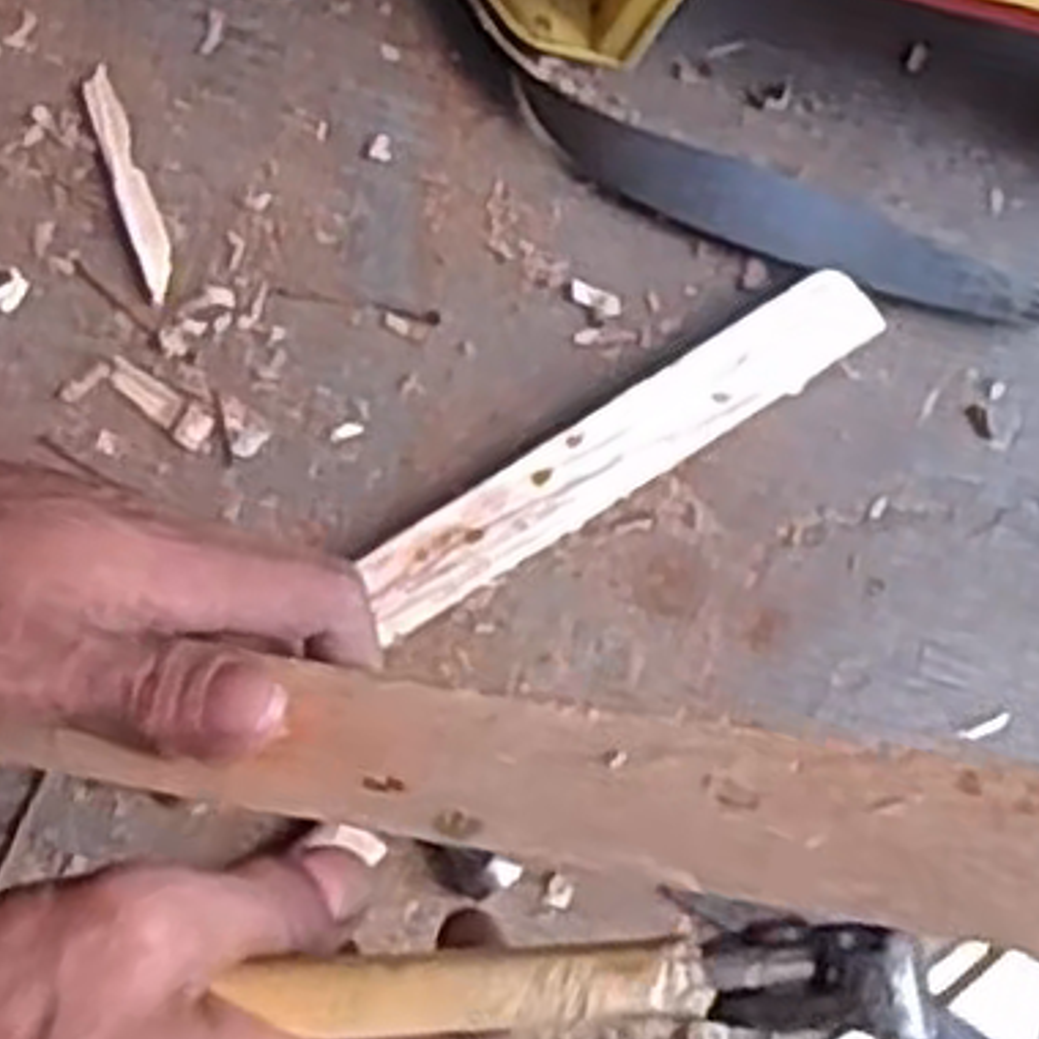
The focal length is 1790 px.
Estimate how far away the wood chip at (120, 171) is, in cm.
69.6
